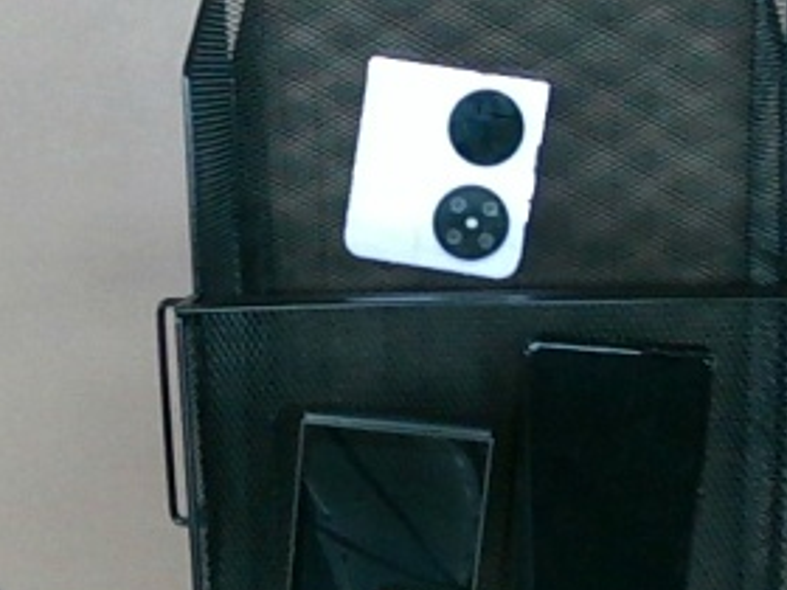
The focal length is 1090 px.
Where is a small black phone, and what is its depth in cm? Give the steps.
Location: (614, 417)
Edge pixels: (512, 527), (691, 545)
Span in the image = √((691 - 512)² + (545 - 527)²) = 180 px
Physical span ≈ 7.0 cm
Distance = focal length · physical span / span in the image = 1090 · 7.0 / 180 = 42.4 cm
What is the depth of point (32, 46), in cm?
53.5
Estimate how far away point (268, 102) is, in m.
0.531
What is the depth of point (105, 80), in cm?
53.6
